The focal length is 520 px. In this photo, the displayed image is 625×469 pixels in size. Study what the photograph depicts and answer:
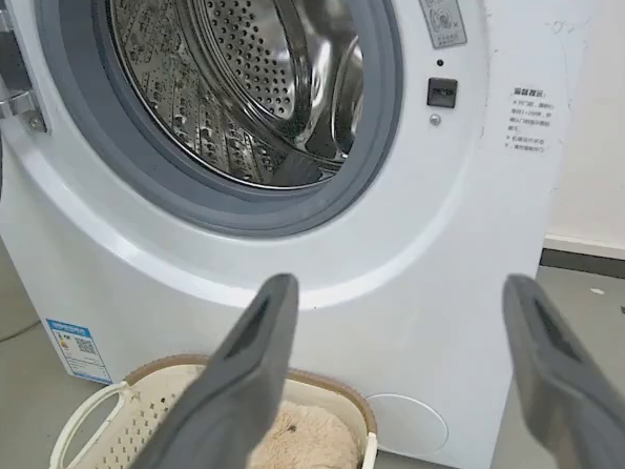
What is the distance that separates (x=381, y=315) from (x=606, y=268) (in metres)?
0.643

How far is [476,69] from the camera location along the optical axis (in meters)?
0.376

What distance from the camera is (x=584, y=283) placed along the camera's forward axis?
941 millimetres

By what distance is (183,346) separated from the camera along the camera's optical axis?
0.659m

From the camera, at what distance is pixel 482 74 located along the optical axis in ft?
1.222

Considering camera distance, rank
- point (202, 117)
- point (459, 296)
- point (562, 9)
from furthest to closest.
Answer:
1. point (202, 117)
2. point (459, 296)
3. point (562, 9)

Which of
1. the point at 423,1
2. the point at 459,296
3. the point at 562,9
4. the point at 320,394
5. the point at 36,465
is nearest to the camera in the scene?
the point at 562,9

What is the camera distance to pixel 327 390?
0.578 metres

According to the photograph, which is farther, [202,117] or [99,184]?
[202,117]

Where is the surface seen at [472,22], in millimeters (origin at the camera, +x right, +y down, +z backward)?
(113, -151, -362)

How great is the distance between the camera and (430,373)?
1.751 feet

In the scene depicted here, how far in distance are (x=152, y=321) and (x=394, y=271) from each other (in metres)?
0.324

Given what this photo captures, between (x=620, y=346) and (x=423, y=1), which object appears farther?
(x=620, y=346)

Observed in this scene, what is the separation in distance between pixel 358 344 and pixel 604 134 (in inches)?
23.13

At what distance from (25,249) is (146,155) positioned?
0.710 ft

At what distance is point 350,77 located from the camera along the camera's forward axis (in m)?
0.791

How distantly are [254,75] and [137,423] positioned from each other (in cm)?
54.7

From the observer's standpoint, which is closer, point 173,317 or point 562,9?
point 562,9

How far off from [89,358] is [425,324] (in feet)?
1.609

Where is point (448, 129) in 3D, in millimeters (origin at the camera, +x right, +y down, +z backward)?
(109, -84, -410)

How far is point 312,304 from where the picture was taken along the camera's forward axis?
1.792 ft

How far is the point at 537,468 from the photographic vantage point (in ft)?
2.051

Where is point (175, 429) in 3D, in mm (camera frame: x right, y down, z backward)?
(-20, 28, -77)
